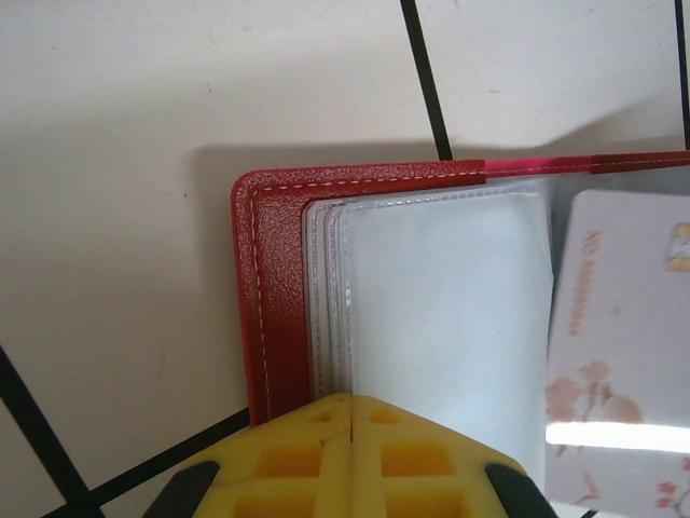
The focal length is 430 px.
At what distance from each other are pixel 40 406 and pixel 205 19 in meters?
0.076

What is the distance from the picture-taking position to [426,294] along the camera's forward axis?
94 mm

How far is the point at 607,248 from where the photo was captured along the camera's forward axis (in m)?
0.107

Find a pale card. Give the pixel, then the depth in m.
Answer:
(619, 356), 0.108 m

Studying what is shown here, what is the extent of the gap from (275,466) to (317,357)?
0.024 metres

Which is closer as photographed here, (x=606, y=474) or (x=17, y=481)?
(x=17, y=481)

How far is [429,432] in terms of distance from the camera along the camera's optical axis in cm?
7.4

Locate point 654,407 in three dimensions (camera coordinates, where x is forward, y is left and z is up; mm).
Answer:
(109, -80, -38)

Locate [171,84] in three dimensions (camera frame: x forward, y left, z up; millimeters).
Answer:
(77, 31, 32)

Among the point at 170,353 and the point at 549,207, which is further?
the point at 549,207

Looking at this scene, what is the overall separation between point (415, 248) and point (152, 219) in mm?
53

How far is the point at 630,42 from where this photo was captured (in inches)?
4.94

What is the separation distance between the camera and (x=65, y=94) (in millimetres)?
71

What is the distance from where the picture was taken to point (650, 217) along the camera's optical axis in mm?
104

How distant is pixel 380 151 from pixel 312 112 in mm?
18

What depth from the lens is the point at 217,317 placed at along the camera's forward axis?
86 mm

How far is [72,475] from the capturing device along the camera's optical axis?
0.259 ft
